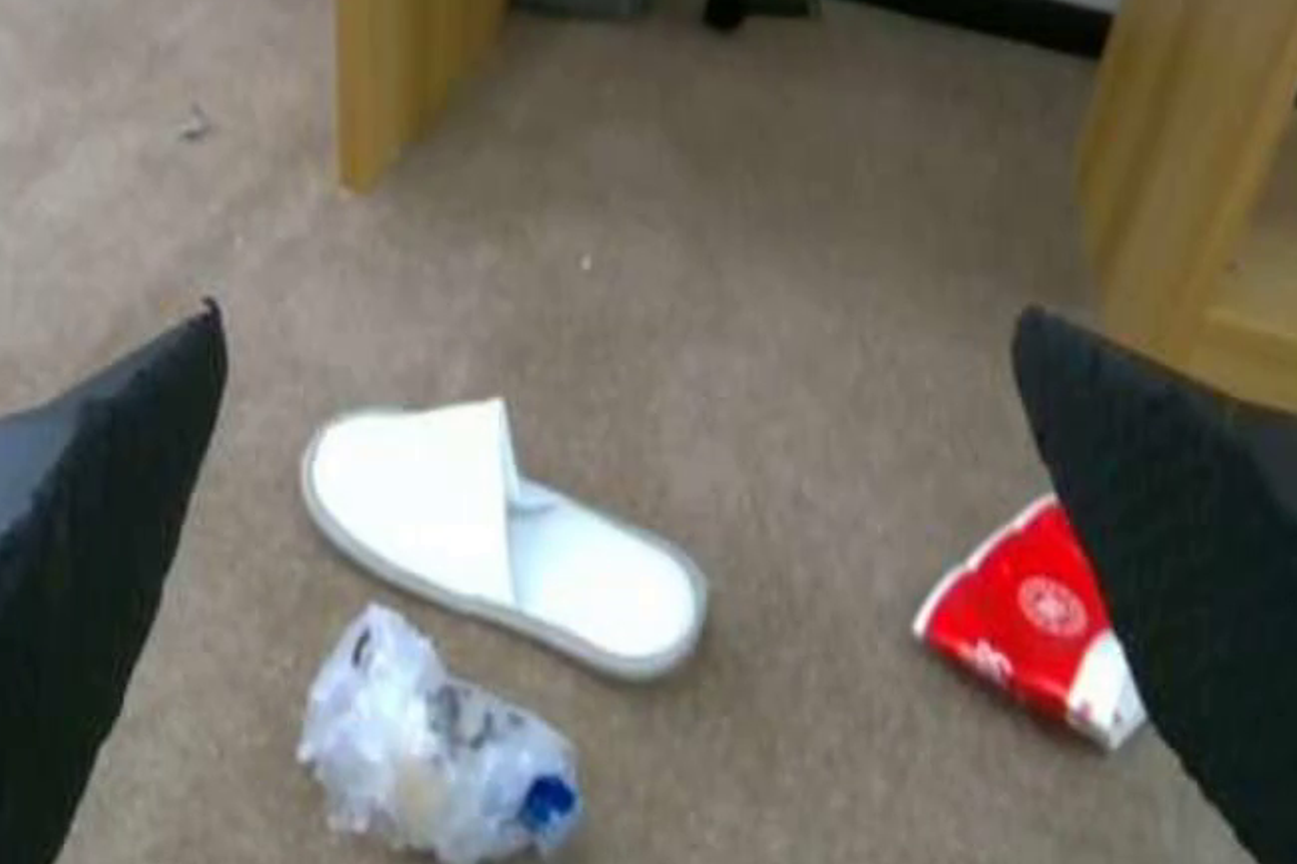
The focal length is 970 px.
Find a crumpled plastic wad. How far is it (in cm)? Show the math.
Location: (432, 761)
Edges: (313, 681), (546, 854)
Apparent span = sqrt((546 - 313)^2 + (854 - 681)^2) = 290 px
Physical span ≈ 13.9 cm
Depth = focal length * physical span / apparent span = 970 * 13.9 / 290 = 46.5 cm
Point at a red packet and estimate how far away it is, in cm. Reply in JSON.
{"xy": [1036, 615], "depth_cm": 57.8}
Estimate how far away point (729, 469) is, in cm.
68.9
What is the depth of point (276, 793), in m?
0.504
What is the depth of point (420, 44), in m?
0.954
